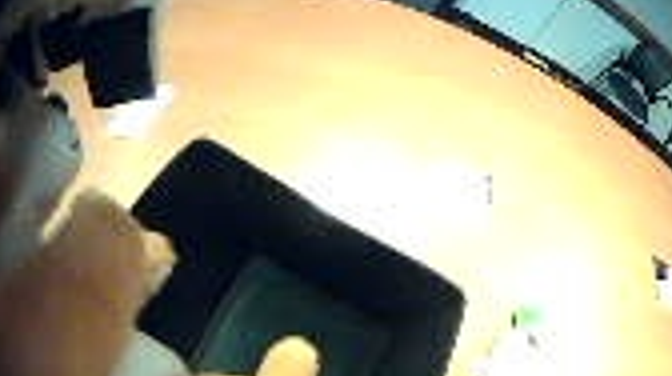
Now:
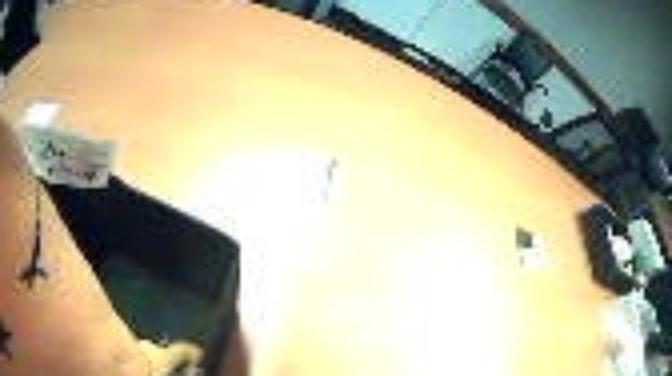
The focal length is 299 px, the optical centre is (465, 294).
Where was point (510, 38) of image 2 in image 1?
[632, 46]
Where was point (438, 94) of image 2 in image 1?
[578, 107]
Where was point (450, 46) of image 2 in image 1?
[572, 51]
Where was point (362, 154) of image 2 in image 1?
[514, 170]
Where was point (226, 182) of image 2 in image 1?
[382, 189]
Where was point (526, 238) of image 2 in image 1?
[661, 268]
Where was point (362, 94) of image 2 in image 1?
[509, 104]
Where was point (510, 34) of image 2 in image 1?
[633, 43]
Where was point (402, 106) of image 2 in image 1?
[547, 119]
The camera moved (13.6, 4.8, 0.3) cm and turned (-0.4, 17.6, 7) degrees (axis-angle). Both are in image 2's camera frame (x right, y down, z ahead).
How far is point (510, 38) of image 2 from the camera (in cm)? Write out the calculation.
Match in image 1: (632, 46)
Lens distortion: too large to triangulate
Depth ≈ 210.2 cm
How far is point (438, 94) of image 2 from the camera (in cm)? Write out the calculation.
Match in image 1: (578, 107)
Lens distortion: too large to triangulate
Depth ≈ 105.7 cm
